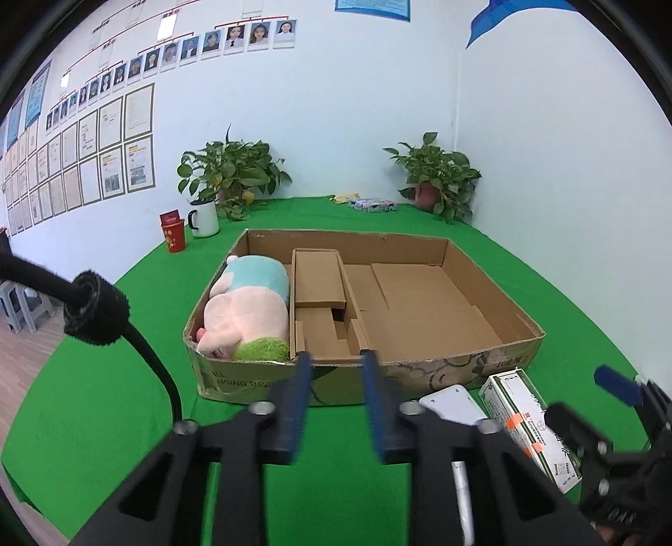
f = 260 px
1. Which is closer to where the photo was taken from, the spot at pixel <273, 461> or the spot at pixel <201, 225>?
Looking at the spot at pixel <273, 461> and the spot at pixel <201, 225>, what sits nearer the lens is the spot at pixel <273, 461>.
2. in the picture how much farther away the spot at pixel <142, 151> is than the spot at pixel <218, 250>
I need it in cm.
Along the optical axis, the spot at pixel <142, 151> is offset behind the spot at pixel <218, 250> by 34.2 centimetres.
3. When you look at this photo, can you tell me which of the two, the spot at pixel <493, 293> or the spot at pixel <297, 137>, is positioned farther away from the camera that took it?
Given the spot at pixel <493, 293> and the spot at pixel <297, 137>, the farther one from the lens is the spot at pixel <297, 137>.
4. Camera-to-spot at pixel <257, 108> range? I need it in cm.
The z-distance from the camera to the spot at pixel <257, 108> is 95.3 centimetres.
